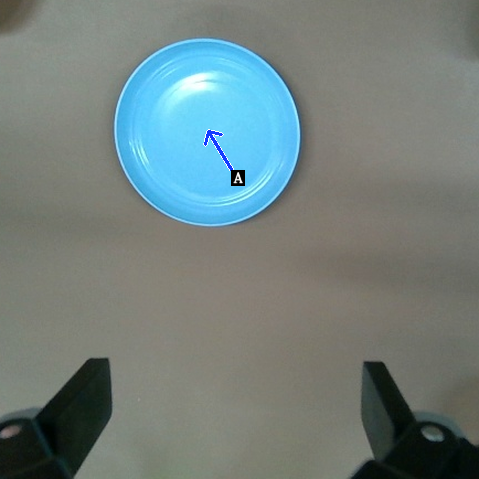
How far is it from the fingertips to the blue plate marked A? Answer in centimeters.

I estimate 34.5 centimetres.

